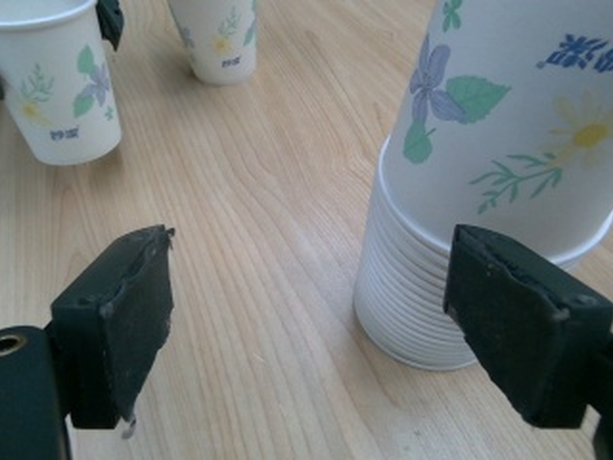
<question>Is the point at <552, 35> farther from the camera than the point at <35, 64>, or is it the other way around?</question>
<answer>the point at <35, 64></answer>
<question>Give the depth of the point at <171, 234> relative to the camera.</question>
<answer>24.3cm</answer>
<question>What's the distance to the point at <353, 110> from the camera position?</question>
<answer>30.8cm</answer>
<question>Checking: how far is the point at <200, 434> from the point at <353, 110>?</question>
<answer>23.3cm</answer>
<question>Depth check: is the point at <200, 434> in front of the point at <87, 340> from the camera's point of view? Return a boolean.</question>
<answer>false</answer>
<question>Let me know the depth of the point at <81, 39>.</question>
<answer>19.8cm</answer>
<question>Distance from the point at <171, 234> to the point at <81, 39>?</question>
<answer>11.2cm</answer>
